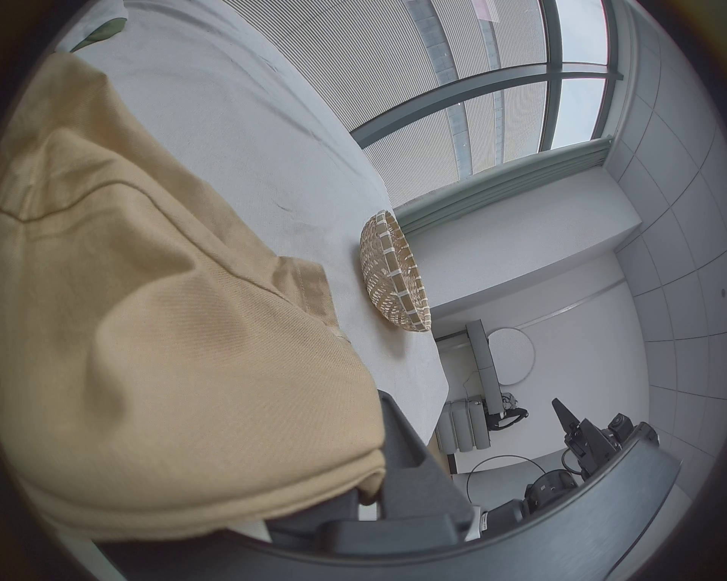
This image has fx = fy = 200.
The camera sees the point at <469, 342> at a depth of 202 centimetres.
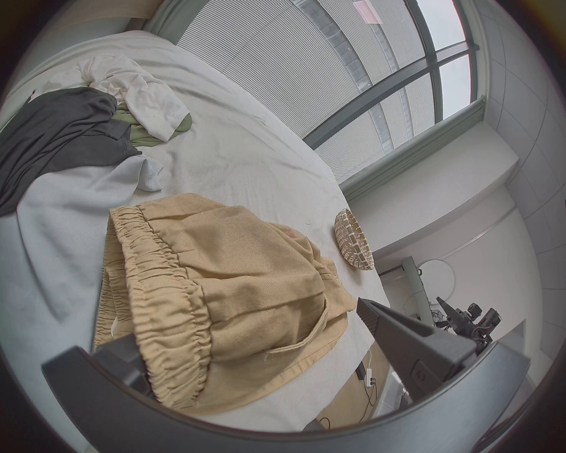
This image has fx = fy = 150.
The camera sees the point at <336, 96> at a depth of 102 centimetres.
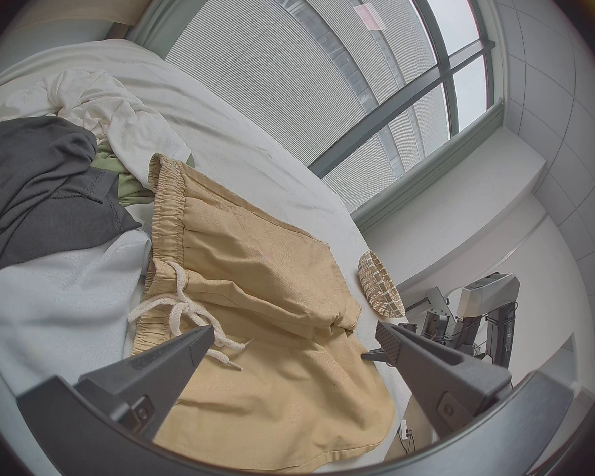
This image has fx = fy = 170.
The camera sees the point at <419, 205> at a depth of 179 centimetres.
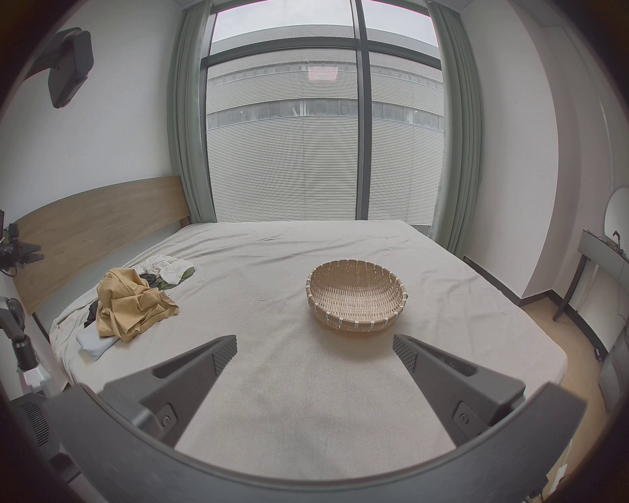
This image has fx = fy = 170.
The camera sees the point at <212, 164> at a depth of 132 centimetres.
